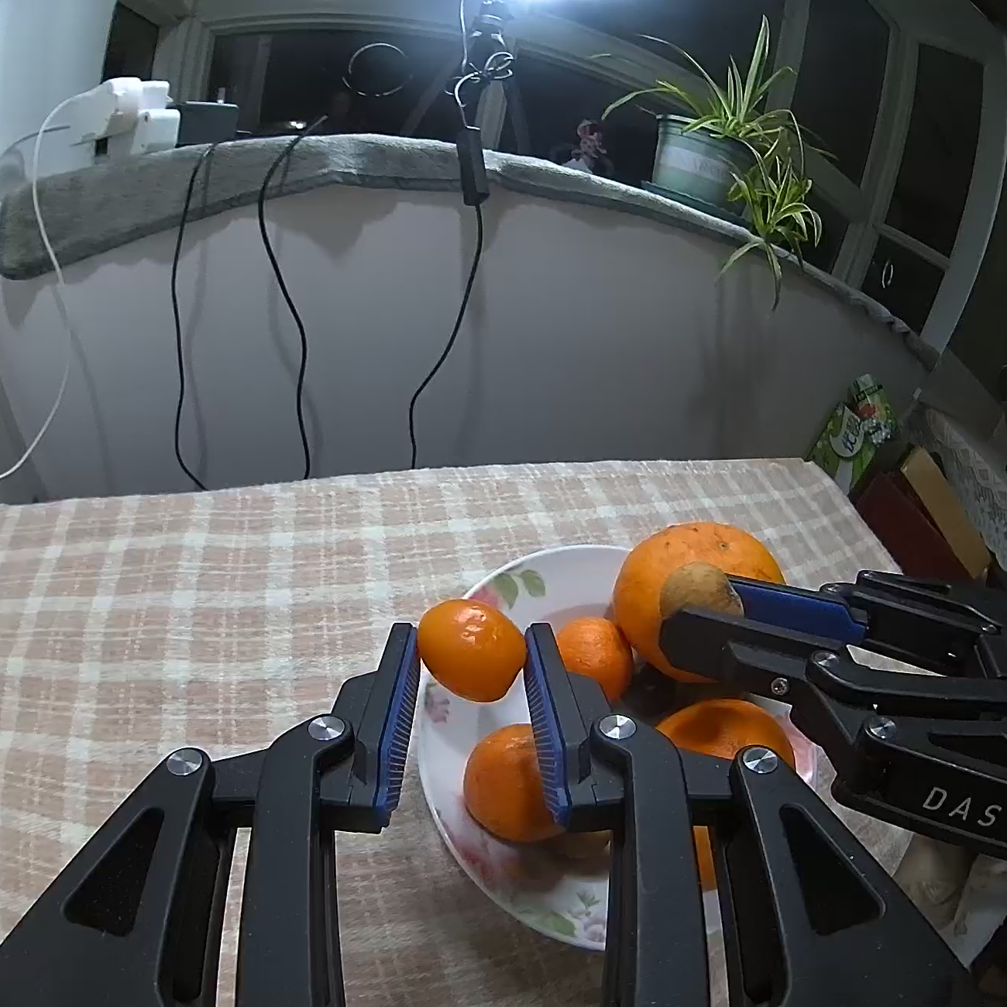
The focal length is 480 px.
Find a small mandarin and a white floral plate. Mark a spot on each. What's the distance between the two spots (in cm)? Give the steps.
Small mandarin: pixel (472, 651), depth: about 11.0 cm
White floral plate: pixel (520, 578), depth: about 20.9 cm
Difference across the image: about 2.2 cm
Depth difference = 20.9 - 11.0 = 9.9 cm
Straight-line distance = sqrt(difference across the image^2 + depth difference^2) = sqrt(2.2^2 + 9.9^2) = 10.1 cm
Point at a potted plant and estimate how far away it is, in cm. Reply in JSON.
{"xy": [706, 156], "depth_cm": 38.3}
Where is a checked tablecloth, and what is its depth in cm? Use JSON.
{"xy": [133, 620], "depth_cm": 18.3}
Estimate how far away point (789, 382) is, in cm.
60.1
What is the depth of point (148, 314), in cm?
31.4
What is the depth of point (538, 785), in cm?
11.8
